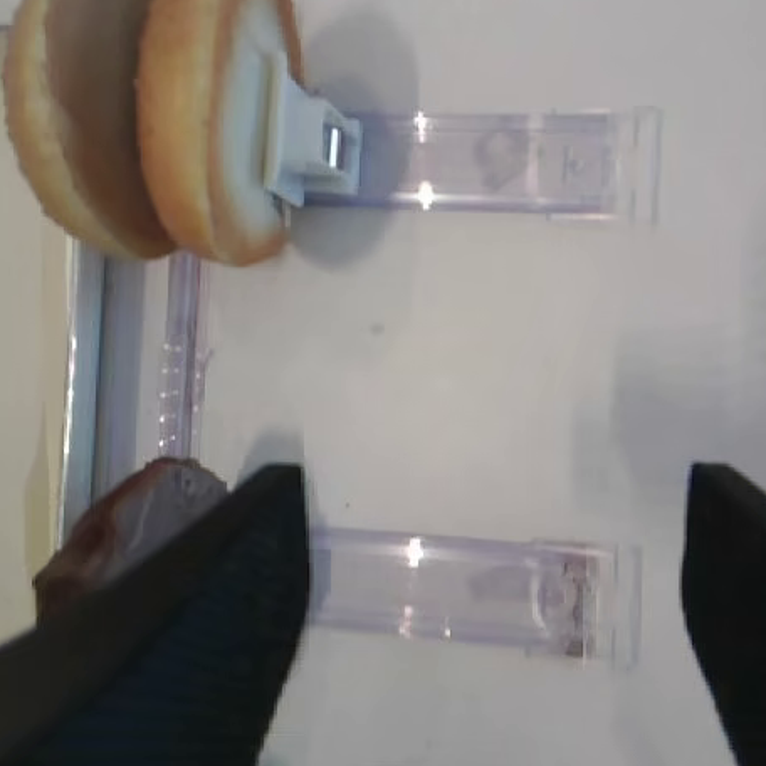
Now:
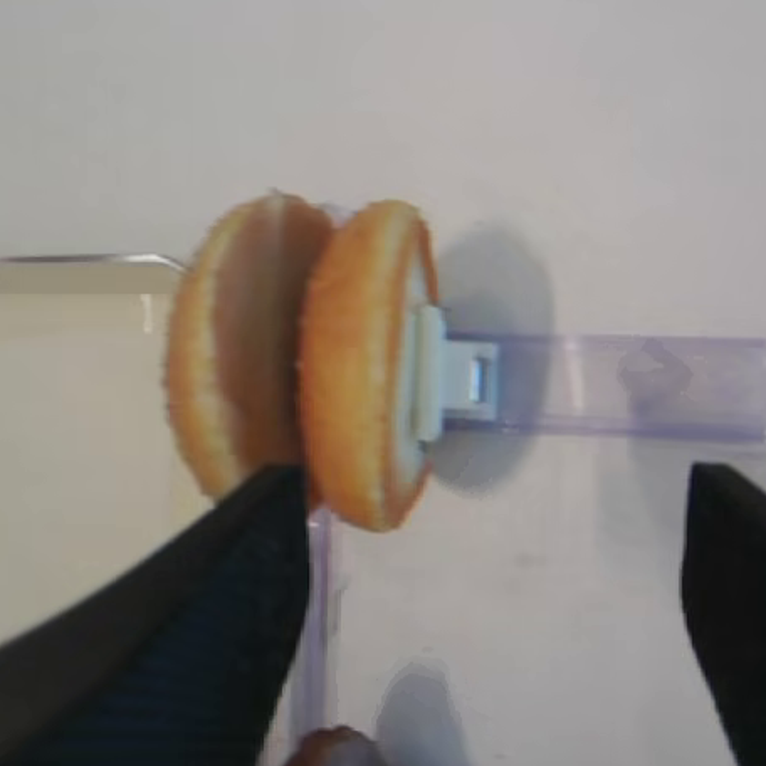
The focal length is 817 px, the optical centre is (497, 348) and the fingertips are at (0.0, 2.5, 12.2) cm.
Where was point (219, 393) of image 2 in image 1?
[51, 97]
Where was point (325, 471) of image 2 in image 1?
[155, 181]
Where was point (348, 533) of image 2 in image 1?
[213, 303]
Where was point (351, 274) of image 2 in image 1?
out of view
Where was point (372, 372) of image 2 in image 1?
[198, 77]
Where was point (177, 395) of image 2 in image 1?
[12, 102]
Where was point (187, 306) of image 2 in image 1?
[24, 15]
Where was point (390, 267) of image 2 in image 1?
out of view
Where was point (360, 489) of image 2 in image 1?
[188, 197]
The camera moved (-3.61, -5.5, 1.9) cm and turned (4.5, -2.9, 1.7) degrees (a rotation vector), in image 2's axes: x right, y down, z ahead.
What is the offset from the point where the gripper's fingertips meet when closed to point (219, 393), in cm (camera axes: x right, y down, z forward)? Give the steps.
Same point in image 1: (51, 97)
Lens distortion: small
With the camera's turn undone = (51, 97) rotated by (-4.5, 2.9, -1.7) degrees = (105, 183)
Disparity in y = 183 - 393 = -210 px
Pixels from centre = 183 - 348 = -165 px
Depth = (focal length · move down - pixels from centre · move ahead) / disparity = (817 · (-5.5) - (-165) · 1.9) / (-210) = (-4493.5 - (-313.5)) / (-210) = -4180 / (-210) = 19.9 cm
Right of the camera = (x - centre x) · depth / focal length = (219 - 497) · 19.9 / 817 = -6.8 cm
Down from the camera = (y - centre y) · depth / focal length = (393 - 348) · 19.9 / 817 = 1.1 cm
Offset = (right, down, depth) - fingertips = (-6.8, 1.1, 19.9) - (0.0, 2.5, 12.2) = (-6.8, -1.4, 7.7) cm
Would closing now pinch that exact spot? no
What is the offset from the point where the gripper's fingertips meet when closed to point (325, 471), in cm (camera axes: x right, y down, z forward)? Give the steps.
Same point in image 1: (155, 181)
Lens distortion: small
With the camera's turn undone = (155, 181) rotated by (-4.5, 2.9, -1.7) degrees = (203, 259)
Disparity in y = 259 - 471 = -212 px
Pixels from centre = 259 - 348 = -89 px
Depth = (focal length · move down - pixels from centre · move ahead) / disparity = (817 · (-5.5) - (-89) · 1.9) / (-212) = (-4493.5 - (-169.1)) / (-212) = -4324.4 / (-212) = 20.4 cm
Right of the camera = (x - centre x) · depth / focal length = (325 - 497) · 20.4 / 817 = -4.3 cm
Down from the camera = (y - centre y) · depth / focal length = (471 - 348) · 20.4 / 817 = 3.1 cm
Offset = (right, down, depth) - fingertips = (-4.3, 3.1, 20.4) - (0.0, 2.5, 12.2) = (-4.3, 0.6, 8.2) cm
Would closing now pinch that exact spot? no
